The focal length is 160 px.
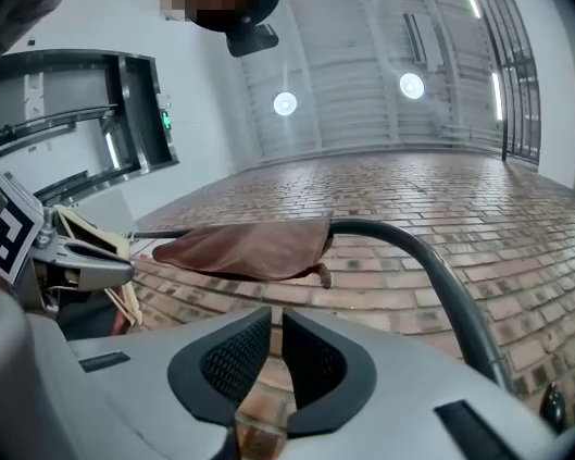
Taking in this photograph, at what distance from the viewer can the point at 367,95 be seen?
120.06 inches

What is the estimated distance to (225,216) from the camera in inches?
39.94

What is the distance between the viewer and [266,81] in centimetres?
326.0

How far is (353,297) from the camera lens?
36.1 cm

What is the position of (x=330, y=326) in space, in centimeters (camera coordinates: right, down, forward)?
(2.4, 5.3, 8.1)

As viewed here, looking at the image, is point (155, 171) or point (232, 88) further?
point (232, 88)

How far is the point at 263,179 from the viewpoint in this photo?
6.520ft

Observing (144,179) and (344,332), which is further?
(144,179)

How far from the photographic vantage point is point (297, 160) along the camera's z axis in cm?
351.0

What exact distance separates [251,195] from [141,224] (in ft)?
4.050

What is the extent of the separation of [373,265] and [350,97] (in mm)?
4499

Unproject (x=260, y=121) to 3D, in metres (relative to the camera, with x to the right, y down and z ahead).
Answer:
(-0.709, -2.911, 3.835)

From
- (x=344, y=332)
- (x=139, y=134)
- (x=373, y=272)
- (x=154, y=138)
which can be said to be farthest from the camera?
(x=154, y=138)

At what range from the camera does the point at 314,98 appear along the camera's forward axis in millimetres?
3364

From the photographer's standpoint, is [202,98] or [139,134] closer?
[139,134]

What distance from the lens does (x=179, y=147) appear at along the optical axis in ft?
7.390

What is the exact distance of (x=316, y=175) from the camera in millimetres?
1632

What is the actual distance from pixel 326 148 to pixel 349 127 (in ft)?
2.588

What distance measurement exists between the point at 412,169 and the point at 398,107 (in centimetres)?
323.5

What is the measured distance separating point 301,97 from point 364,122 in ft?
5.511

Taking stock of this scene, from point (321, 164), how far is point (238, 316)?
97.37 inches

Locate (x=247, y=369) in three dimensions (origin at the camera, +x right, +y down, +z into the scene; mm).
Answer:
(-22, 80, 77)

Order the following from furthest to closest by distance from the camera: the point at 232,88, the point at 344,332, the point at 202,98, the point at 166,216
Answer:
the point at 232,88 → the point at 202,98 → the point at 166,216 → the point at 344,332
